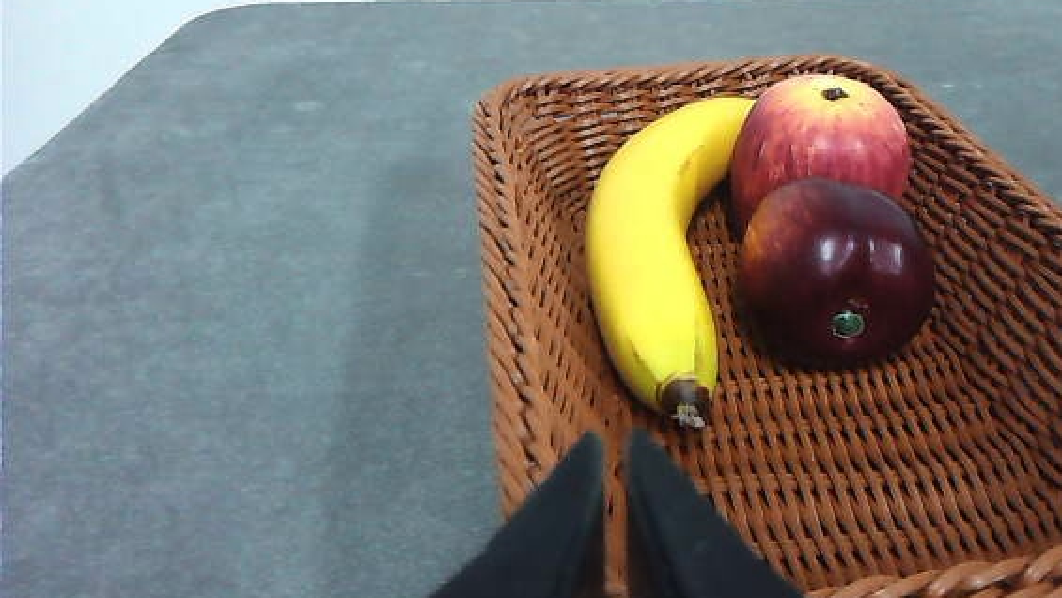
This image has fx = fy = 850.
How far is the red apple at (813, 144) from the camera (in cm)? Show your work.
Actual span ≈ 6.7 cm
Edge pixels: (732, 163), (902, 124)
Apparent span = √((902 - 732)² + (163 - 124)²) = 174 px
Depth = focal length × actual span / apparent span = 850 × 6.7 / 174 = 32.7 cm
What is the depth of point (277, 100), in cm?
51.5
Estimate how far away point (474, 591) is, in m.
0.081
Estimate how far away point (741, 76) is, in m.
0.396
